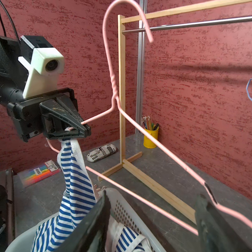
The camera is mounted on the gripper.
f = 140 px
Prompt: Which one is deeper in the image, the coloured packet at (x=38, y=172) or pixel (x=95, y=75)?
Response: Pixel (x=95, y=75).

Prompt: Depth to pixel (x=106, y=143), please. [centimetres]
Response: 93.6 centimetres.

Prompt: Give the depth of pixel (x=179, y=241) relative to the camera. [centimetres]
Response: 41.7 centimetres.

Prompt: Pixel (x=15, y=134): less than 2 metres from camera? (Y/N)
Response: Y.

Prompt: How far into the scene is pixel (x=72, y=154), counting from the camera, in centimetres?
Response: 26.7 centimetres.

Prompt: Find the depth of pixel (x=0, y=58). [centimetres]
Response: 27.8 centimetres.

